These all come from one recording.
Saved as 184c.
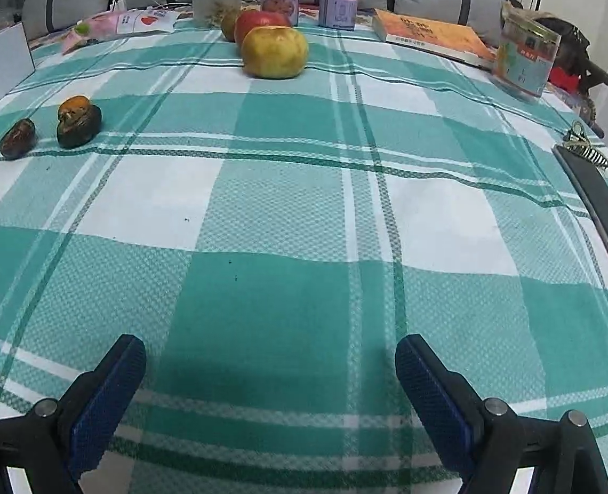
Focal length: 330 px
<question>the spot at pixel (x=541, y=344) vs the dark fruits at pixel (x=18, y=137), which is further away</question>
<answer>dark fruits at pixel (x=18, y=137)</answer>
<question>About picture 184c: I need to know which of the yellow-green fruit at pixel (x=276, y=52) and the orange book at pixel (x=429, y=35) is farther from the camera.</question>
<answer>orange book</answer>
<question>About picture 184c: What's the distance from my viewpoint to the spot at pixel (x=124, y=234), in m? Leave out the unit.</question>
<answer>0.15</answer>
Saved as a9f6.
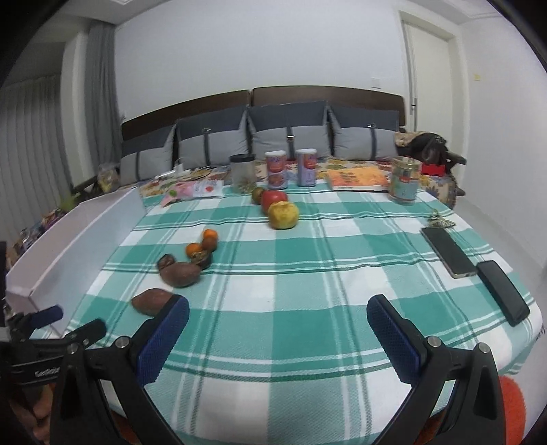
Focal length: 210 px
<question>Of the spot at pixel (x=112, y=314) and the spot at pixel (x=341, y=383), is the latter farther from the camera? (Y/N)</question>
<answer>N</answer>
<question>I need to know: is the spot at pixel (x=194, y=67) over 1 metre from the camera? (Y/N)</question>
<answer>Y</answer>
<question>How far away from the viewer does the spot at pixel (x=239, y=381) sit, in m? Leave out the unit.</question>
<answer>0.18</answer>
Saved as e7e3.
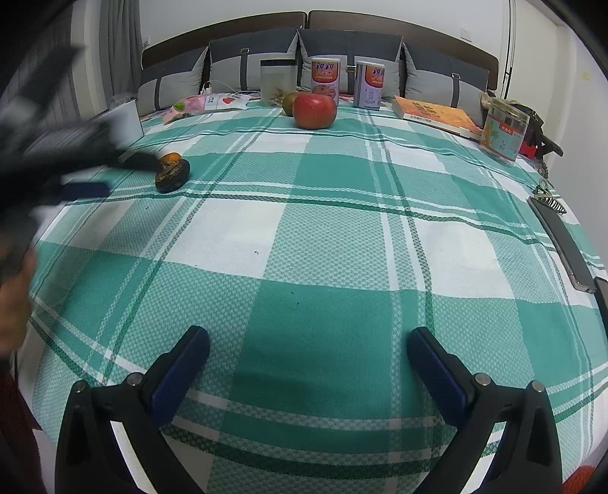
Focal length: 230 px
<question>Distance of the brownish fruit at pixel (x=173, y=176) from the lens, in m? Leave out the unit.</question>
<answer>0.19</answer>
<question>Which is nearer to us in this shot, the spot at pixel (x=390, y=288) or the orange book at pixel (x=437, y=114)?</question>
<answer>spot at pixel (x=390, y=288)</answer>
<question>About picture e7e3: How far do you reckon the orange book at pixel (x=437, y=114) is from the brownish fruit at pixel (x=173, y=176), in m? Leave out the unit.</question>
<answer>0.54</answer>
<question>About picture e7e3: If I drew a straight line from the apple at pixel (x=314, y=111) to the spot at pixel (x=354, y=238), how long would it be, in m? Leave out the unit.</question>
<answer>0.24</answer>
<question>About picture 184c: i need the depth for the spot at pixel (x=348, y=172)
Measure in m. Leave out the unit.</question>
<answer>0.20</answer>
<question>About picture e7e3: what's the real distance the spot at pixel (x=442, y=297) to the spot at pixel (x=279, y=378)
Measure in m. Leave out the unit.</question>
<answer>0.10</answer>
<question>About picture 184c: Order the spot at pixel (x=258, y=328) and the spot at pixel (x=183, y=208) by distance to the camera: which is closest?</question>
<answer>spot at pixel (x=258, y=328)</answer>
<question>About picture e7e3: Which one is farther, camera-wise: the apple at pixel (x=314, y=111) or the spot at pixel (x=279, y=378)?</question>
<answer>apple at pixel (x=314, y=111)</answer>
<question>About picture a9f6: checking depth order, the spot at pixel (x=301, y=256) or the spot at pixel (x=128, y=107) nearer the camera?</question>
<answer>spot at pixel (x=301, y=256)</answer>
